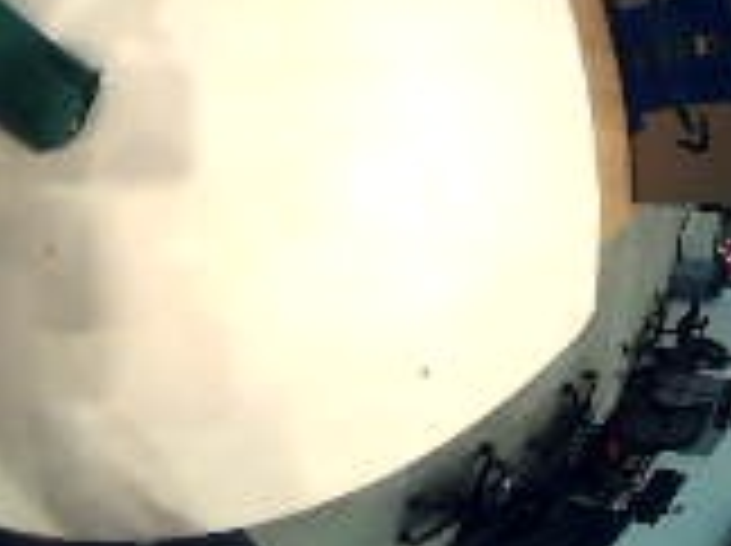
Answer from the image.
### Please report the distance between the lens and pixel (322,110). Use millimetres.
112

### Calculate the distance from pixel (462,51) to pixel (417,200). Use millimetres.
78

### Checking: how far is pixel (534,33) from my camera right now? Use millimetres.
184

